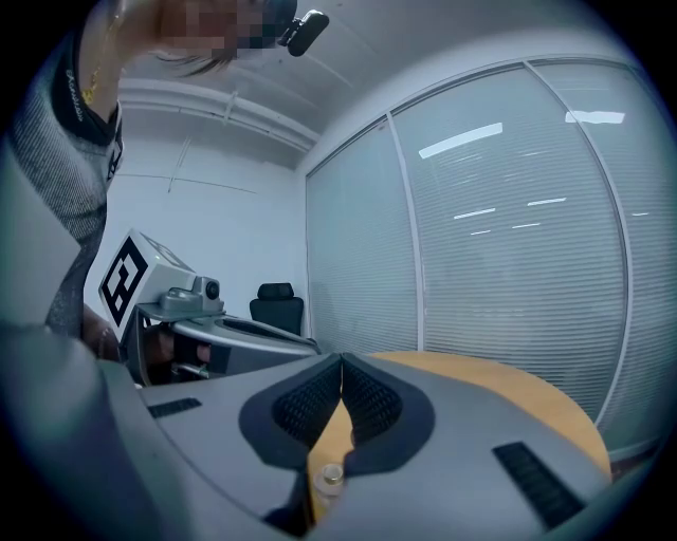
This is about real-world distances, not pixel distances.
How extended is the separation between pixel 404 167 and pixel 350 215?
1.632ft

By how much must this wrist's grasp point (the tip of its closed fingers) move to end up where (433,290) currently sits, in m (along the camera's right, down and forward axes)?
(0.468, 0.045, 0.627)

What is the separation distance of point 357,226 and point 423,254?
51.3 cm

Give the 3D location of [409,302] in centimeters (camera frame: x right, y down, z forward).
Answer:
(37.3, 17.5, 81.7)

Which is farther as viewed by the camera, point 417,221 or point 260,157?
point 260,157

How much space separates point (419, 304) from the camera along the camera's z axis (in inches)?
30.37

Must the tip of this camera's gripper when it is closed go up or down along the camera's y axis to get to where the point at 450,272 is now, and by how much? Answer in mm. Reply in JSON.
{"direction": "up", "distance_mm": 45}

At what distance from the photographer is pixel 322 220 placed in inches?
55.61

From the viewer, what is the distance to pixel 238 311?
1.267 metres

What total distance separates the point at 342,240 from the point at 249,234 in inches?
35.81

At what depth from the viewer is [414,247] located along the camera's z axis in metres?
0.809

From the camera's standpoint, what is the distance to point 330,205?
1332mm

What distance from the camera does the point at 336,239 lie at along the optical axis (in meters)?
1.256

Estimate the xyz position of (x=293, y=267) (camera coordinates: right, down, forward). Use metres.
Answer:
(-0.495, -0.027, 1.637)

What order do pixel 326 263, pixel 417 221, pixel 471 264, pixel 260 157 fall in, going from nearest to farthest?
pixel 471 264 → pixel 417 221 → pixel 326 263 → pixel 260 157

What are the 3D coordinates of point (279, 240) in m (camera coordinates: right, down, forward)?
(-0.629, -0.311, 1.576)

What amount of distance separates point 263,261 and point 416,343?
142.1 cm

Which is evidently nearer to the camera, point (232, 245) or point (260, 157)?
point (232, 245)

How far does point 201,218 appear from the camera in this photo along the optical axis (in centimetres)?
112.0

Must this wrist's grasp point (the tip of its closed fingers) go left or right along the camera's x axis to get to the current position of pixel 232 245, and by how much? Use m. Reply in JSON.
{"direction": "left", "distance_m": 0.979}

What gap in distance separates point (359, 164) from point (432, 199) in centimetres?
67.5

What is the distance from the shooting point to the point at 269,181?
155.0cm

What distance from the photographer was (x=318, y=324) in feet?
4.560

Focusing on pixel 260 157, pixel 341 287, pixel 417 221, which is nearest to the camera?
pixel 417 221

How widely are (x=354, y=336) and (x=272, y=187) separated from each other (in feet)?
5.560

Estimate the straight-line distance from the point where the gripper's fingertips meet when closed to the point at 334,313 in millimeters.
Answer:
1176

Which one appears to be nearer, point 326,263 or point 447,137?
point 447,137
